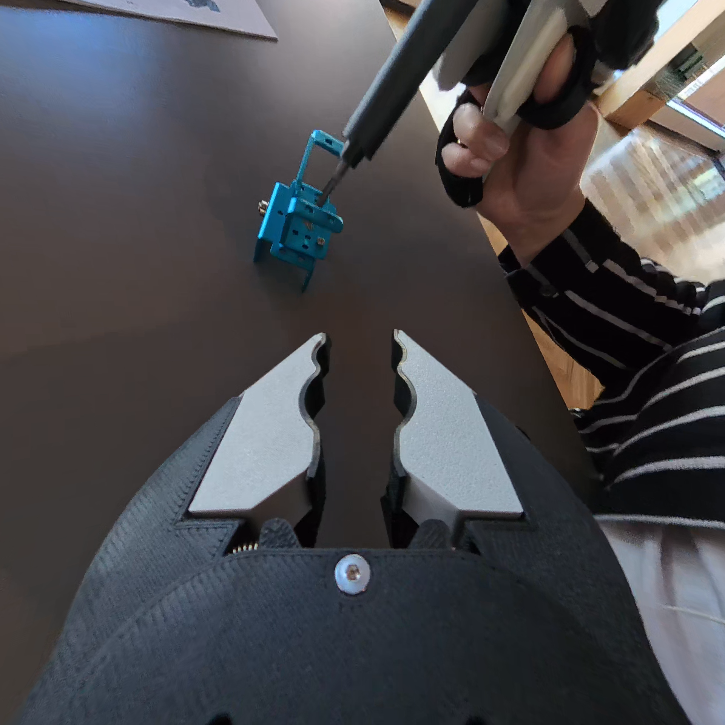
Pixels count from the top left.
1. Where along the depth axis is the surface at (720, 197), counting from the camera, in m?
4.921 metres from the camera.
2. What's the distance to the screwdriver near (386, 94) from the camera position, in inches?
Somewhere near 4.7 inches.
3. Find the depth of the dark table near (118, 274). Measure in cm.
Around 14.8 centimetres.
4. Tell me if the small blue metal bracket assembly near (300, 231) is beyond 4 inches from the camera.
Yes
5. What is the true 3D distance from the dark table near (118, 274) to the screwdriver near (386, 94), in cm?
~14.5 centimetres
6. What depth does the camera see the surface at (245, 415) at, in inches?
About 3.4 inches.
